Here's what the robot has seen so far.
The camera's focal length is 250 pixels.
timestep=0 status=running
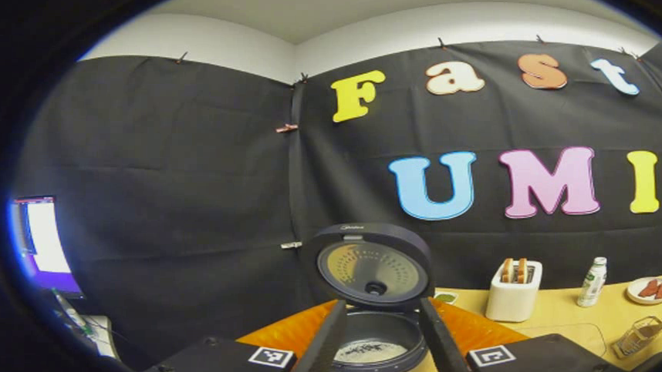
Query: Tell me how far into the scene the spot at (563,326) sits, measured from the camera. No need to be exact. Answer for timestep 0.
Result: approx. 29 centimetres
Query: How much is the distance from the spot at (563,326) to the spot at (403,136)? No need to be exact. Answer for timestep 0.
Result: approx. 94 centimetres
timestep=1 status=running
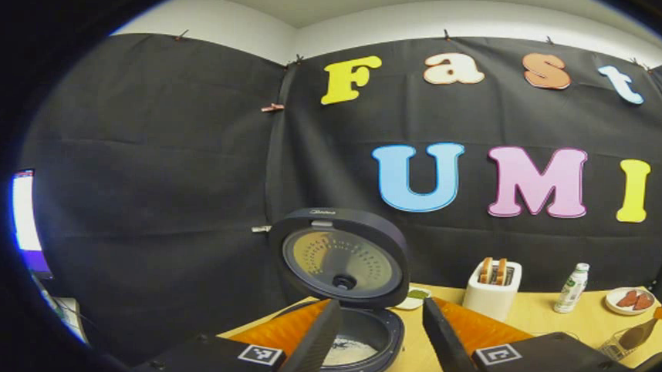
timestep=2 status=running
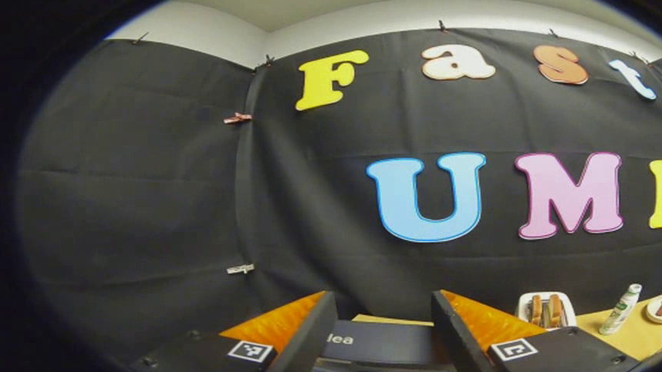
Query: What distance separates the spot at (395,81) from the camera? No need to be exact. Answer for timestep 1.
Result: approx. 89 centimetres
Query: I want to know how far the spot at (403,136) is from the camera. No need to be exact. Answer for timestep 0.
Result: approx. 95 centimetres
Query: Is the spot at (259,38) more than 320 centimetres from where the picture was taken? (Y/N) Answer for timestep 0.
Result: N
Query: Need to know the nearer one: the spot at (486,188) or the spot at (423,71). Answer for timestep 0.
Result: the spot at (486,188)
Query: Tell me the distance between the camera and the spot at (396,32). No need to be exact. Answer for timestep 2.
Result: approx. 70 centimetres
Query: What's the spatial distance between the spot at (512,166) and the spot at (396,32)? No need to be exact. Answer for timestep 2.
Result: approx. 65 centimetres
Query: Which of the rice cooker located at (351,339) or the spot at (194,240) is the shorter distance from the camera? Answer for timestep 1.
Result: the rice cooker located at (351,339)
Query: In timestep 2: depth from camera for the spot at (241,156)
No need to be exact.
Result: approx. 96 centimetres
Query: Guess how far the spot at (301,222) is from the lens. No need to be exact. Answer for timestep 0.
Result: approx. 128 centimetres
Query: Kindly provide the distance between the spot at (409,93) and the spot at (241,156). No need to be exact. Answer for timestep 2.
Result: approx. 68 centimetres
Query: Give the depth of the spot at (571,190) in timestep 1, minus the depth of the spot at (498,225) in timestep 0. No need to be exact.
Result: -20 centimetres
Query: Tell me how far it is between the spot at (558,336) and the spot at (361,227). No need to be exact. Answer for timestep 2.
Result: approx. 71 centimetres
